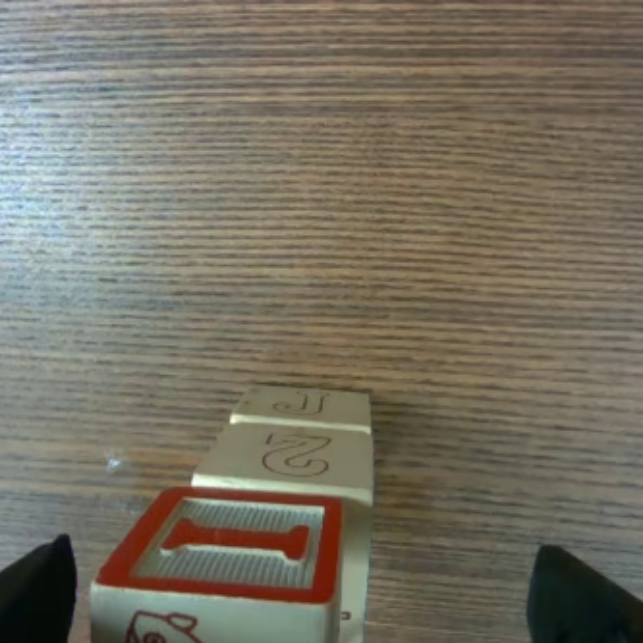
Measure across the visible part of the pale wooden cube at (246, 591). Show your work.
Actual size ≈ 2.9 cm
Edge pixels: (91, 591), (336, 591)
Size in pixels = 336 − 91 = 245 px
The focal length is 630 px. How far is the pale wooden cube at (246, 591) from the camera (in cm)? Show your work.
Depth = focal length × actual size ÷ size in pixels = 630 × 2.9 ÷ 245 = 7.5 cm
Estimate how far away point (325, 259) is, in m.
0.155
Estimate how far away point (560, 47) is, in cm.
14.2
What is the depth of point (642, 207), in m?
0.146
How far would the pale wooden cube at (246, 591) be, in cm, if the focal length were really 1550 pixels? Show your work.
Depth = focal length × actual size ÷ size in pixels = 1550 × 2.9 ÷ 245 = 18.3 cm
